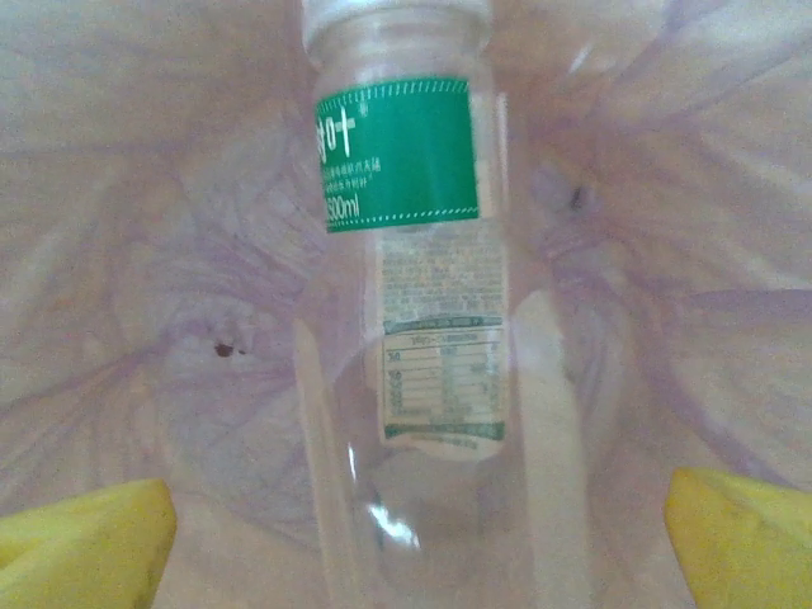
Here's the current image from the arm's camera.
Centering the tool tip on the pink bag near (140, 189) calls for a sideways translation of 0.12m to the left.
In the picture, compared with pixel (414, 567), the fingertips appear higher.
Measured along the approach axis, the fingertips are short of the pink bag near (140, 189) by 0.14m.
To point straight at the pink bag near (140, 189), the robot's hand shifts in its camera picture up.
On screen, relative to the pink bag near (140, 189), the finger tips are lower.
